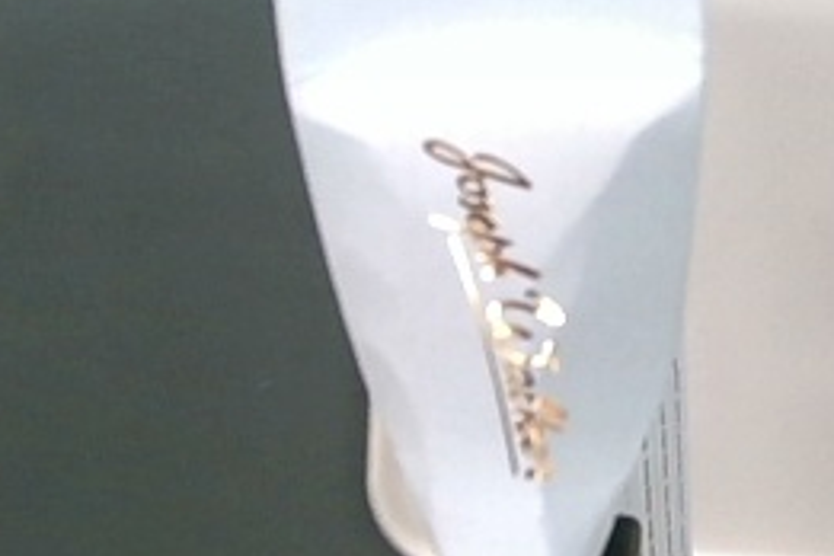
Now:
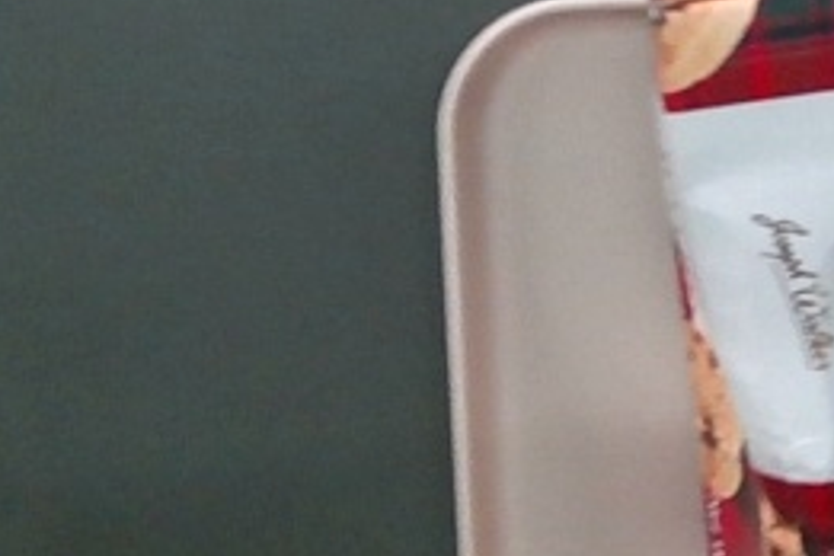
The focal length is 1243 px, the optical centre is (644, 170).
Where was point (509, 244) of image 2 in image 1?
out of view
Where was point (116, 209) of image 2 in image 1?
out of view
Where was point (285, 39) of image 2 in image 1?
out of view
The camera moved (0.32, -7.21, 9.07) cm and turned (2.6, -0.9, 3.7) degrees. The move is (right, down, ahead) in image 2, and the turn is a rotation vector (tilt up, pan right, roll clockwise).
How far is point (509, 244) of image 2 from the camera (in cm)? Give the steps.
Match in image 1: out of view, so can't triangulate
Estimated depth ~ 28.7 cm
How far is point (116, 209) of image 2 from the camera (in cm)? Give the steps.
Match in image 1: out of view, so can't triangulate
Estimated depth ~ 28.7 cm
